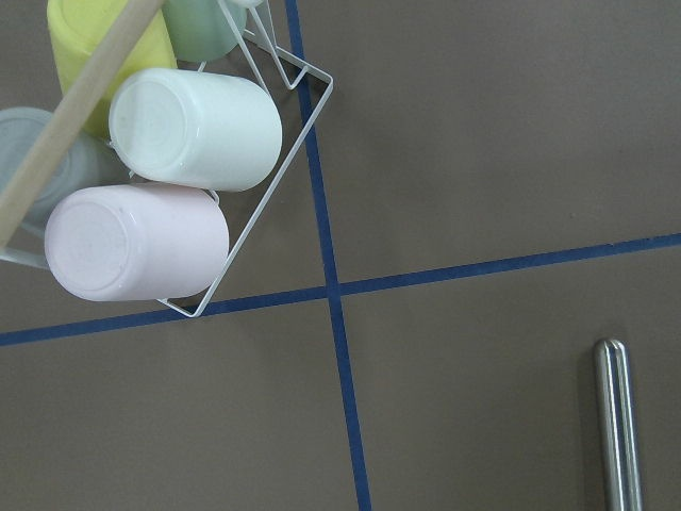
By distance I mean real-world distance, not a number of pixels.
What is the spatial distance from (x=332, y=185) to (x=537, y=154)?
0.175 metres

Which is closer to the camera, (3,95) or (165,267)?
(165,267)

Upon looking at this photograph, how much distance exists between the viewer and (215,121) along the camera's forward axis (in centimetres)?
26.2

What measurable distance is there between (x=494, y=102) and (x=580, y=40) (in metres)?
0.096

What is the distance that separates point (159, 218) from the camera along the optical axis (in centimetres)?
25.8

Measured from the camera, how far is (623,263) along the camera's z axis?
0.407m

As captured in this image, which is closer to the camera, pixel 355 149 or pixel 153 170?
pixel 153 170

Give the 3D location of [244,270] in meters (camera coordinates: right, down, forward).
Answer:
(-0.079, 0.010, 0.403)

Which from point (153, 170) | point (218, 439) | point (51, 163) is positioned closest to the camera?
point (51, 163)

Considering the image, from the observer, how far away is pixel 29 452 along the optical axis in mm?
385

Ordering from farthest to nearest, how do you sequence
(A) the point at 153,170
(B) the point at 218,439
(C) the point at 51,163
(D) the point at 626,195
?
(D) the point at 626,195, (B) the point at 218,439, (A) the point at 153,170, (C) the point at 51,163

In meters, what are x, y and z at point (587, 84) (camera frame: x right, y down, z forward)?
(0.212, -0.149, 0.424)

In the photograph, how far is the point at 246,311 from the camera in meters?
0.399

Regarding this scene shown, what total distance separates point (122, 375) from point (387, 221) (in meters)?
0.245

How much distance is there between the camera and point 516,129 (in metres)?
0.419

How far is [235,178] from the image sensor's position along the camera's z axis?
0.984 ft

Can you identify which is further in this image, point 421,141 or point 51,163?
point 421,141

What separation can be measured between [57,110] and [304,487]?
0.309 m

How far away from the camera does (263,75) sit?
0.421 metres

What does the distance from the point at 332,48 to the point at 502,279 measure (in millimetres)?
242

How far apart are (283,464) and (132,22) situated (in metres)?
0.317

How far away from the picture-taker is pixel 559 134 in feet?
1.373

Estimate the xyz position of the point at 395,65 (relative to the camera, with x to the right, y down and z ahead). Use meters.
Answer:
(0.046, -0.165, 0.424)
